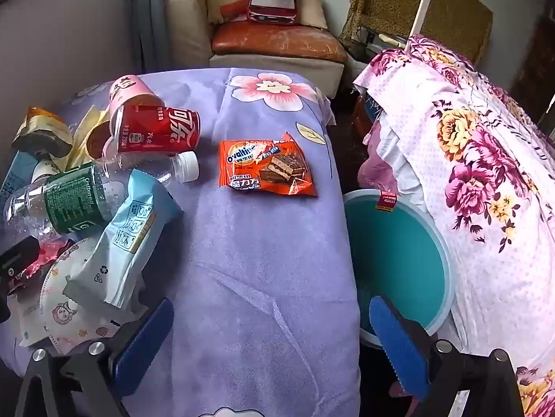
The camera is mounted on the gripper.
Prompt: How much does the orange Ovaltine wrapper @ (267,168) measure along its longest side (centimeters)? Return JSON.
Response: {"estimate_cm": 9.4}

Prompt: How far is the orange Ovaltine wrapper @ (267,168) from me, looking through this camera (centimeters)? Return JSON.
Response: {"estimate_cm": 24.3}

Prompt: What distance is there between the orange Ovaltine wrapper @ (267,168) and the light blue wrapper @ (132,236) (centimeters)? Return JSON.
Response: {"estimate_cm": 14.9}

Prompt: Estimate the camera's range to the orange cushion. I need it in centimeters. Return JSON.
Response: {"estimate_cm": 82.8}

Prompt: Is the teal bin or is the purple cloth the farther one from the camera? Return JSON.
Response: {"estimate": "teal bin"}

